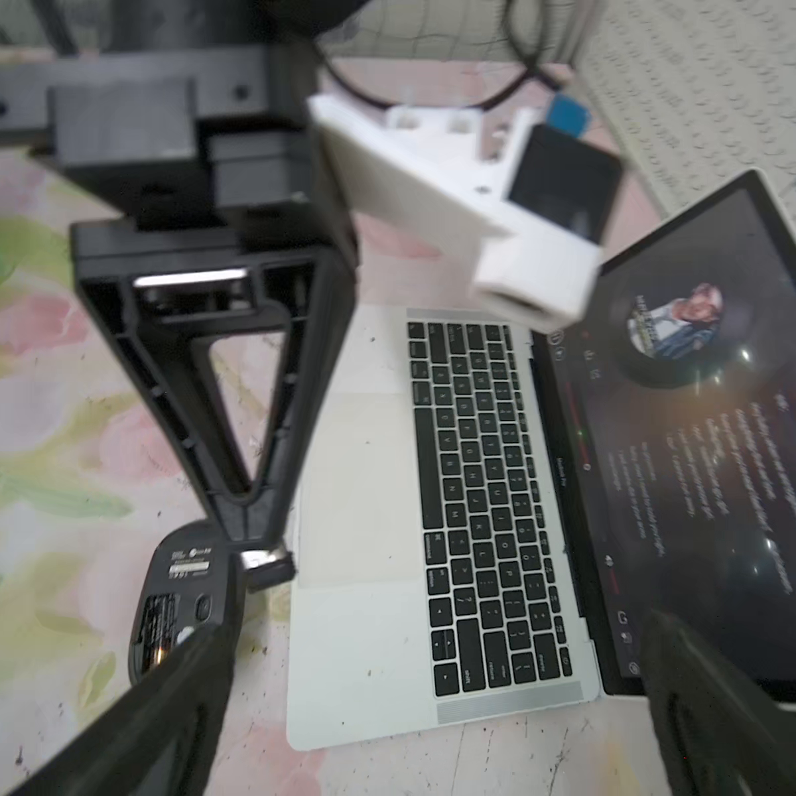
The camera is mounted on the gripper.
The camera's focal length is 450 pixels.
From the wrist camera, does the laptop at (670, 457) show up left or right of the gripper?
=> right
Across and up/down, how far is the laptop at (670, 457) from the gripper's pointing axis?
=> right by 6.4 inches, down by 3.6 inches
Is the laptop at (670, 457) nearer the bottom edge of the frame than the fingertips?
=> no
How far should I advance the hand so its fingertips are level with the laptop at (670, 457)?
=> 7.7 inches
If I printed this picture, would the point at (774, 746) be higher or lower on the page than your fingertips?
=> lower
